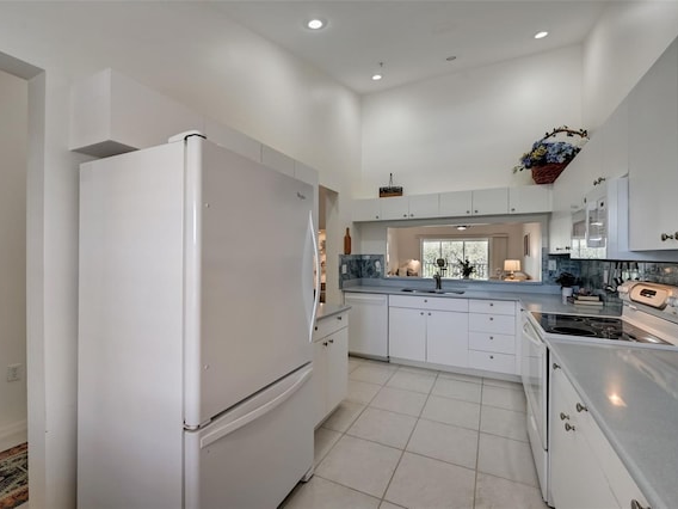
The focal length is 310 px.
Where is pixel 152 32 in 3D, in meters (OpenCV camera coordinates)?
(-1.19, -1.41, 2.01)

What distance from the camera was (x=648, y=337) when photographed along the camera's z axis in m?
1.54

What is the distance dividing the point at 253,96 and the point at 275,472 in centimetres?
280

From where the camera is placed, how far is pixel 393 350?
3.71 meters

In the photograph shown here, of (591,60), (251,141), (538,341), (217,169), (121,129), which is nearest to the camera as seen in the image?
(217,169)

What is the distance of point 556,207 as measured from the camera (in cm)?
297

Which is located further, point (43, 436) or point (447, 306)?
point (447, 306)

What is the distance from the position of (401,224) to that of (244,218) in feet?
10.4

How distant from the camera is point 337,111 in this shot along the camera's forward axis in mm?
3909

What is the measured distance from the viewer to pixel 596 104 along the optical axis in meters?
2.77

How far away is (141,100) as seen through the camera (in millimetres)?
1539

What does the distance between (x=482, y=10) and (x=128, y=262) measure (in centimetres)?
331

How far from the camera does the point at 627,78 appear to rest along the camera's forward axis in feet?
7.05

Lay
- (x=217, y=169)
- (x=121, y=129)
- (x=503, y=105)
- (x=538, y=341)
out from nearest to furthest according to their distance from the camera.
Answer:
(x=217, y=169) → (x=121, y=129) → (x=538, y=341) → (x=503, y=105)

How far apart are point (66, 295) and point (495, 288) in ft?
12.9

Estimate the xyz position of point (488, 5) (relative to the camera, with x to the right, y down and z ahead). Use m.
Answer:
(1.28, -2.13, 2.58)

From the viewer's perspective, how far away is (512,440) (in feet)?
7.15

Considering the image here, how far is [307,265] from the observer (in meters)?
1.81

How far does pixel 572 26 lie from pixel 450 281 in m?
2.89

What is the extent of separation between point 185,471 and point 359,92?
4471 mm

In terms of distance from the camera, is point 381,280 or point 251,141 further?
point 381,280

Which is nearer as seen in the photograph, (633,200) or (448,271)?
(633,200)

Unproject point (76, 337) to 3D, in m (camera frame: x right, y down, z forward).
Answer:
(-1.28, 0.41, 1.56)
